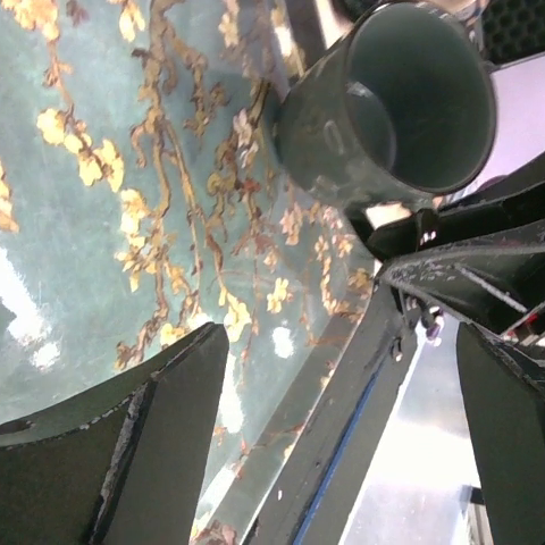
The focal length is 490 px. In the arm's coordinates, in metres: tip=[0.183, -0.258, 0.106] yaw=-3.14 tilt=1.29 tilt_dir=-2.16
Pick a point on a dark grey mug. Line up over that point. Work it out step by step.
Dark grey mug: at (387, 112)
Going straight down, the gripper lands at: (132, 327)
Error right in the image ≈ 0.125 m
Error up in the image ≈ 0.119 m
Image right, in the arm's axes = (cos(yaw), sin(yaw)) = (cos(-3.14), sin(-3.14)) = (-1.000, -0.002)
Image up, in the arm's axes = (-sin(yaw), cos(yaw)) = (0.002, -1.000)
Move = error right × image right + error up × image up = 0.125 × (-1.000, -0.002) + 0.119 × (0.002, -1.000) = (-0.125, -0.119) m
Goal = tip + move = (0.183, -0.258) + (-0.125, -0.119) = (0.058, -0.377) m
Length of the move = √((-0.125)² + (-0.119)²) = 0.173 m
Lined up before moving (within 0.02 m)? 0.173 ≥ 0.02, so no
